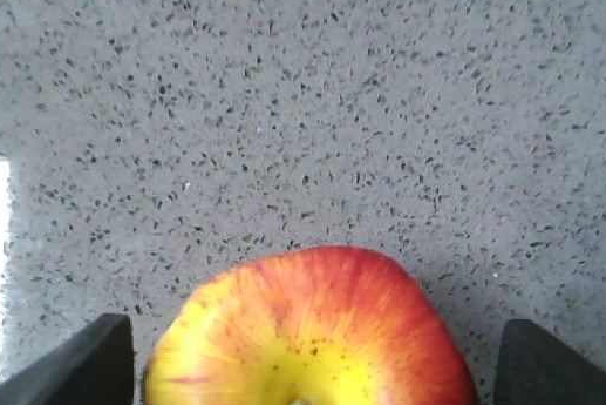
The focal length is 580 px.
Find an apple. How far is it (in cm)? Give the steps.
Pixel: (310, 387)
Edges: (145, 380), (471, 380)
Apparent size = 471 - 145 = 326 px
True size ≈ 6.1 cm
Distance from the camera = focal length * true size / apparent size = 580 * 6.1 / 326 = 10.9 cm
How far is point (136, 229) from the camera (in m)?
0.17
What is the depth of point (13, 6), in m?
0.19
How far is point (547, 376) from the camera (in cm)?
9.2
